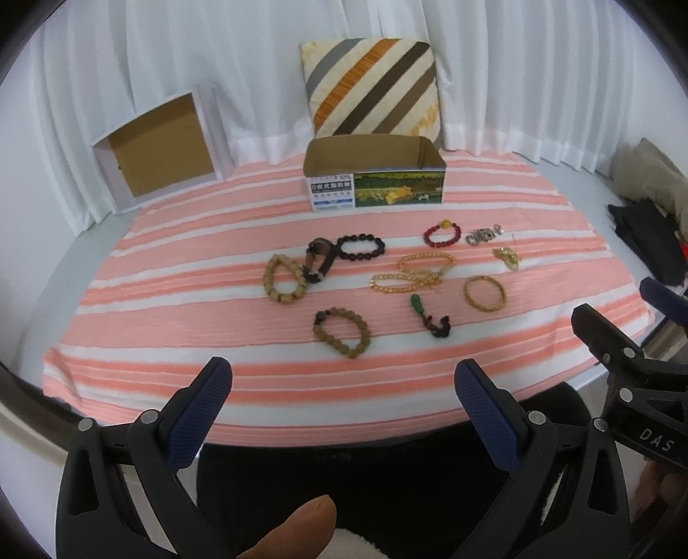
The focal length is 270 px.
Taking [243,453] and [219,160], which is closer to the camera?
[243,453]

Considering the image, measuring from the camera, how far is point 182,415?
0.207ft

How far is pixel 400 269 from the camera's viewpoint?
388mm

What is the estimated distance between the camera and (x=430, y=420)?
238 millimetres

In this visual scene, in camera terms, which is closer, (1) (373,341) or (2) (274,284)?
(1) (373,341)

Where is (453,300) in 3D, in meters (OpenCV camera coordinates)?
(0.153, 0.022, 0.340)

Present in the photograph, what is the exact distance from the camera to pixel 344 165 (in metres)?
0.624

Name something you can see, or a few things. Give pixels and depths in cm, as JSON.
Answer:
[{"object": "open printed cardboard box", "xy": [374, 171], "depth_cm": 44.9}, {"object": "pink-and-white striped cloth", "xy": [300, 379], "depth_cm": 28.4}]

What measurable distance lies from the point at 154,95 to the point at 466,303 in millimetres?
976

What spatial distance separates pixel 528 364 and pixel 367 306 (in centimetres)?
22.8

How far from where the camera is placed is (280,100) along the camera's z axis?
587mm

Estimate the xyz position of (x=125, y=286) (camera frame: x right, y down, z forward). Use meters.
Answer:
(-0.456, 0.004, 0.423)

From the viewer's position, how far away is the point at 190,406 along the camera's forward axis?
68mm

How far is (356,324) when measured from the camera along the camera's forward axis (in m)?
0.328

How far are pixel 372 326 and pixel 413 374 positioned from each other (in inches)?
3.18

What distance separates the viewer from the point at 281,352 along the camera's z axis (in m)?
0.309

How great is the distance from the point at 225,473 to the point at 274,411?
96 mm

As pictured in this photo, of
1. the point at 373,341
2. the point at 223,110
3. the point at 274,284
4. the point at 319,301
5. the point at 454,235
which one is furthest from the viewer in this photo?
the point at 223,110
